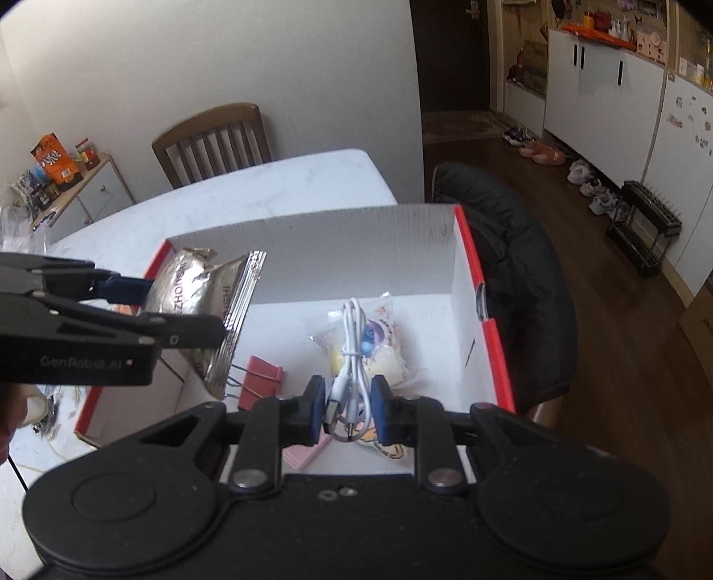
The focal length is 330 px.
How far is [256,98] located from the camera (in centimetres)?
101.6

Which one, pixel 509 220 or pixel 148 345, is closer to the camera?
pixel 148 345

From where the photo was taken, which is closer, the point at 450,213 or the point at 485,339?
the point at 485,339

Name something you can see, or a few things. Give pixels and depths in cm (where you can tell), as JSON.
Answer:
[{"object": "white cable", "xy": [352, 339]}, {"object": "blueberry snack packet", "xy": [383, 357], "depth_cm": 24.2}]

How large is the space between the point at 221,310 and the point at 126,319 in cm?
6.8

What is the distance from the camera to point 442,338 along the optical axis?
29.7 cm

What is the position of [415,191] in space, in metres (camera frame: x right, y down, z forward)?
(0.295, -0.512, 1.421)

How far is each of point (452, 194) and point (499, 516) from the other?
0.474 meters

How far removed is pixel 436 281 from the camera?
0.315 m

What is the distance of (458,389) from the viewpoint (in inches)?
10.34

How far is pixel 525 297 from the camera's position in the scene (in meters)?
0.286

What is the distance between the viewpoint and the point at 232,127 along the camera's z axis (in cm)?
108.0

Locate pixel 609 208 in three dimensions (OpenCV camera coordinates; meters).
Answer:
(1.478, -0.552, 1.399)

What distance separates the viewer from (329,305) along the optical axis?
34.2 centimetres

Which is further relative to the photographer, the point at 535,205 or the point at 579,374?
the point at 535,205

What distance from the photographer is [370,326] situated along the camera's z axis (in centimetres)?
26.0

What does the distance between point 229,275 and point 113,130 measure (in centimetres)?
137.3

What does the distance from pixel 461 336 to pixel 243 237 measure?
8.41 inches
